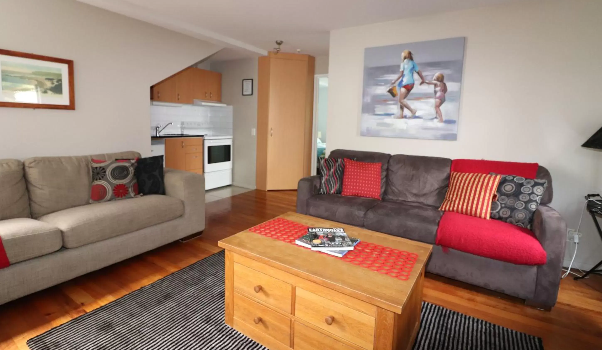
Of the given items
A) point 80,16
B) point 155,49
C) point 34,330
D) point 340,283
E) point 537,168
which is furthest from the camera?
point 155,49

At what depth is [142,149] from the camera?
393 centimetres

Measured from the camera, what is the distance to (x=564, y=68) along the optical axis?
277 centimetres

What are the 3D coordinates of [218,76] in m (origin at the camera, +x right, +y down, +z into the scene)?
(-1.48, -1.78, 5.88)

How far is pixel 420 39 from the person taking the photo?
3.42m

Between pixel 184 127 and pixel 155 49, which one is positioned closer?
pixel 155 49

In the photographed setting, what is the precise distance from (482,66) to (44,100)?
412 cm

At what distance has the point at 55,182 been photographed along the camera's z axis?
106 inches

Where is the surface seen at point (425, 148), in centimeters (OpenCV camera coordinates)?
(135, -29, 348)

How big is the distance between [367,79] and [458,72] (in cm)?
96

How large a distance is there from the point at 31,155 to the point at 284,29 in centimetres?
296

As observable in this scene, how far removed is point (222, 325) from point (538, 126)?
122 inches

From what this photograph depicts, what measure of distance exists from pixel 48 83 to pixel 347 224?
302 centimetres

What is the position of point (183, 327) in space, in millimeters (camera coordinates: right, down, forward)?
(-701, 912, 1946)

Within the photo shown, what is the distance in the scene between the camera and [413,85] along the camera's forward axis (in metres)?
3.46

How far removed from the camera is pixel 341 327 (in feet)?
4.90

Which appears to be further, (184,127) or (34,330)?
(184,127)

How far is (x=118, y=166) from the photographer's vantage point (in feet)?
9.85

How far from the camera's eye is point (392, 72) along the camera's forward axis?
3.60 metres

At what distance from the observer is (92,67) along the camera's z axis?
334cm

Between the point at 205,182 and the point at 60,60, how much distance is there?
280cm

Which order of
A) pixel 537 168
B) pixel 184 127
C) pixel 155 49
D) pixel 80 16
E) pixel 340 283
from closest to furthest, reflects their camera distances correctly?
pixel 340 283, pixel 537 168, pixel 80 16, pixel 155 49, pixel 184 127

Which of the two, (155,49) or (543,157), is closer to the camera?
(543,157)
